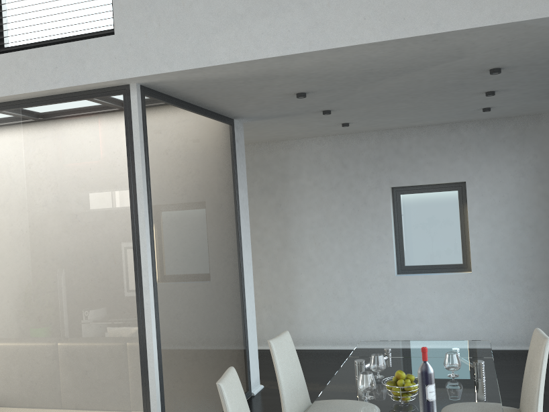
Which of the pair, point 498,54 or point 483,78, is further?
point 483,78

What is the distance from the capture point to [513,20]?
3234 mm

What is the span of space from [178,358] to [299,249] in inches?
136

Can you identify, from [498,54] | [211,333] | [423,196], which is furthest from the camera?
[423,196]

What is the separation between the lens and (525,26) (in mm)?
3328

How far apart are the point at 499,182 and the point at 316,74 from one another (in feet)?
12.0

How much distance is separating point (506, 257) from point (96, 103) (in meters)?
4.95

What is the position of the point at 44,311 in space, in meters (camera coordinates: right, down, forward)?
(-1.67, 0.77, 4.36)

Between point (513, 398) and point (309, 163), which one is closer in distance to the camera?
point (513, 398)

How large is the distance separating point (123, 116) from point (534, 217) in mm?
4885

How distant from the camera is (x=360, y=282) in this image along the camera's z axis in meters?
7.41

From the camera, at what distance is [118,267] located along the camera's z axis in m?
4.17

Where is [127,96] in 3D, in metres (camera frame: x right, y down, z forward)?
(-1.01, -0.75, 4.14)

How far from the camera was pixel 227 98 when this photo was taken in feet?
15.9

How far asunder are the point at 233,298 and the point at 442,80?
265 centimetres

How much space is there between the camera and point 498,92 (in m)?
5.29

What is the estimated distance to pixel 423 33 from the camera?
11.1 ft

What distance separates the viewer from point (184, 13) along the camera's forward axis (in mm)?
3837

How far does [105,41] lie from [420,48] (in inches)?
81.3

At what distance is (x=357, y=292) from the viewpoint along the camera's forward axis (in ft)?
24.3

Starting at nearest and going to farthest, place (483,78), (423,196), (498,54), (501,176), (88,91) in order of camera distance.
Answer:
(498,54), (88,91), (483,78), (501,176), (423,196)

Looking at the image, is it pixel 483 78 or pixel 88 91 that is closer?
pixel 88 91

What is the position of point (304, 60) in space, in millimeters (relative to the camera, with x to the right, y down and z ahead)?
(189, -922, 3769)
